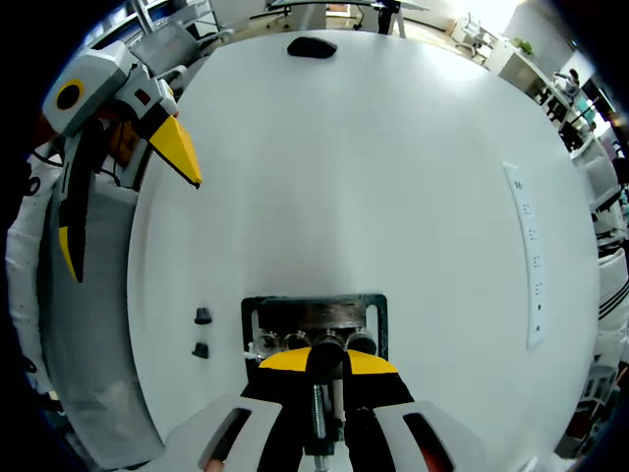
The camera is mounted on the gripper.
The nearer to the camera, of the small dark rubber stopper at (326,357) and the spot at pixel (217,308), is the small dark rubber stopper at (326,357).
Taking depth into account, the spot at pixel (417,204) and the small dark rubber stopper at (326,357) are 18 centimeters apart.
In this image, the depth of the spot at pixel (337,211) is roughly 21 centimeters.
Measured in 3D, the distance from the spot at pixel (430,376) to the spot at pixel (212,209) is 30 centimeters.
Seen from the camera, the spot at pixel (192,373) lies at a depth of 17 centimeters.
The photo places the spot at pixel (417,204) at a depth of 21 centimeters.
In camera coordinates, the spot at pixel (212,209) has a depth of 21 centimeters.
